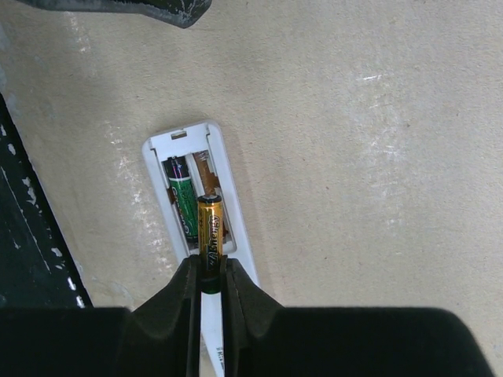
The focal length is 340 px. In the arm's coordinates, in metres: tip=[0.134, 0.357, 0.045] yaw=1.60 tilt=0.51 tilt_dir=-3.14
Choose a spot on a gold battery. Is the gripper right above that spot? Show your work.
Gold battery: at (209, 224)
Spot straight below the gripper: (212, 224)
Offset right in the picture ~ -0.002 m
Offset up in the picture ~ 0.016 m
Picture right, in the arm's axes = (cos(yaw), sin(yaw)) = (cos(1.60), sin(1.60)) = (-0.029, 1.000)
Picture up, in the arm's axes = (-sin(yaw), cos(yaw)) = (-1.000, -0.029)
Move = offset right * picture right + offset up * picture up = -0.002 * (-0.029, 1.000) + 0.016 * (-1.000, -0.029) = (-0.016, -0.002) m
Target = tip + move = (0.134, 0.357) + (-0.016, -0.002) = (0.118, 0.355) m
Distance to move = sqrt((-0.016)**2 + (-0.002)**2) = 0.016 m
Lined up (within 0.02 m)? 0.016 < 0.02, so yes
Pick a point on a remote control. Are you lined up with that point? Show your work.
Remote control: at (155, 168)
Spot straight below the gripper: (212, 224)
Offset right in the picture ~ -0.025 m
Offset up in the picture ~ 0.035 m
Picture right, in the arm's axes = (cos(yaw), sin(yaw)) = (cos(1.60), sin(1.60)) = (-0.029, 1.000)
Picture up, in the arm's axes = (-sin(yaw), cos(yaw)) = (-1.000, -0.029)
Move = offset right * picture right + offset up * picture up = -0.025 * (-0.029, 1.000) + 0.035 * (-1.000, -0.029) = (-0.034, -0.026) m
Target = tip + move = (0.134, 0.357) + (-0.034, -0.026) = (0.100, 0.331) m
Distance to move = sqrt((-0.034)**2 + (-0.026)**2) = 0.043 m
Lined up (within 0.02 m)? 0.043 >= 0.02, so no
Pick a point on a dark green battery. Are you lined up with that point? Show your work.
Dark green battery: at (182, 200)
Spot straight below the gripper: (212, 224)
Offset right in the picture ~ -0.013 m
Offset up in the picture ~ 0.019 m
Picture right, in the arm's axes = (cos(yaw), sin(yaw)) = (cos(1.60), sin(1.60)) = (-0.029, 1.000)
Picture up, in the arm's axes = (-sin(yaw), cos(yaw)) = (-1.000, -0.029)
Move = offset right * picture right + offset up * picture up = -0.013 * (-0.029, 1.000) + 0.019 * (-1.000, -0.029) = (-0.019, -0.014) m
Target = tip + move = (0.134, 0.357) + (-0.019, -0.014) = (0.115, 0.343) m
Distance to move = sqrt((-0.019)**2 + (-0.014)**2) = 0.024 m
Lined up (within 0.02 m)? 0.024 >= 0.02, so no
